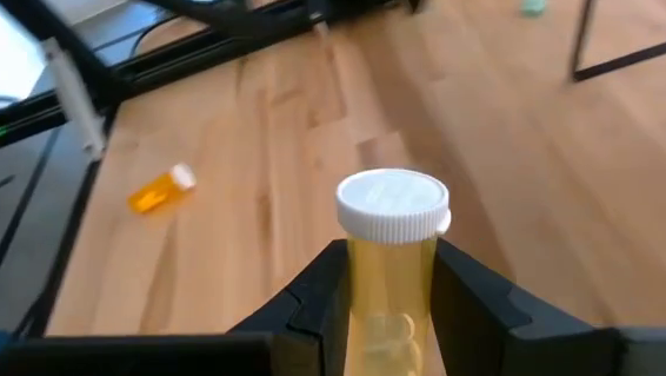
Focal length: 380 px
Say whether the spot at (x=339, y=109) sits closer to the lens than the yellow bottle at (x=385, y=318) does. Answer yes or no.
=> no
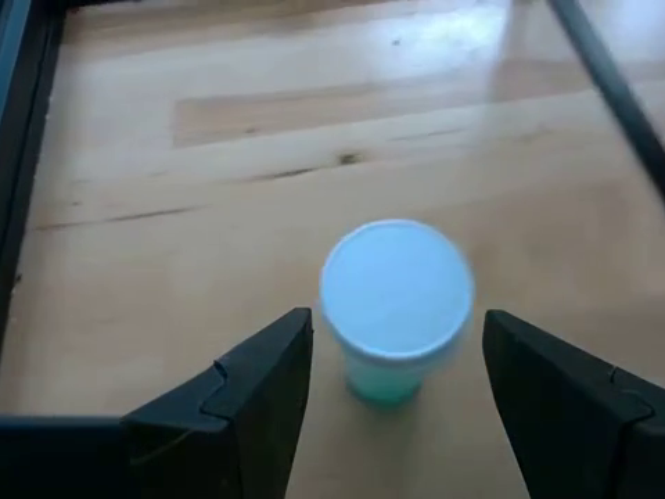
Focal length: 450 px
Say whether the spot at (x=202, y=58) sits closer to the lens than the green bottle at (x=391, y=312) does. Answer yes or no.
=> no
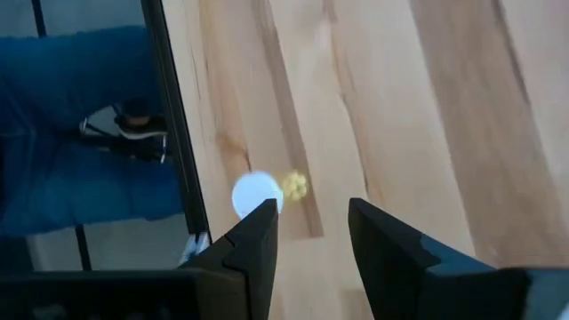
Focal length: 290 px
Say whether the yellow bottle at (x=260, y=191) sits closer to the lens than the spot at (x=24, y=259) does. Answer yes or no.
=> yes
